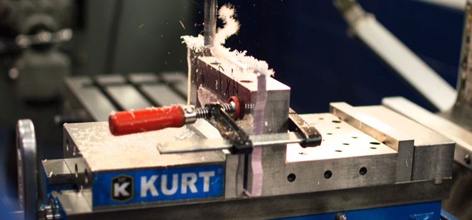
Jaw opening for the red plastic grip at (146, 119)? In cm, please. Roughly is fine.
2 cm
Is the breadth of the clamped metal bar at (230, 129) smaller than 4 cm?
Yes
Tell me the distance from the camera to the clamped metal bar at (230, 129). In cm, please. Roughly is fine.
103 cm
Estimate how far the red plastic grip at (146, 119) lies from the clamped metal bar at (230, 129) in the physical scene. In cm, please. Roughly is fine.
9 cm
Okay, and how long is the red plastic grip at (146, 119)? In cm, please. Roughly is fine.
8 cm
